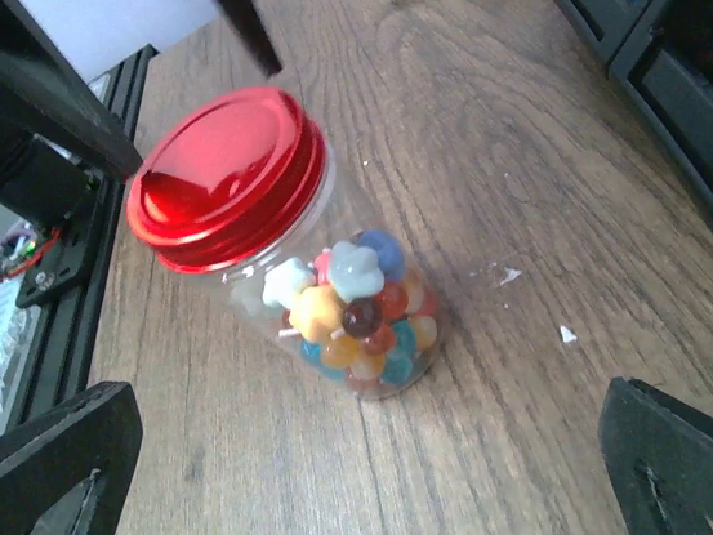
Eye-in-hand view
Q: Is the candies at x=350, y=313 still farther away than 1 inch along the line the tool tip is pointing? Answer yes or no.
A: yes
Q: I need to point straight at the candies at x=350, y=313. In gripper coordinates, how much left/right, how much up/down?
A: left: 0.6 cm, down: 2.7 cm
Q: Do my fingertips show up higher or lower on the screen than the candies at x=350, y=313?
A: lower
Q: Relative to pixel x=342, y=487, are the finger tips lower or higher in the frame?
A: higher
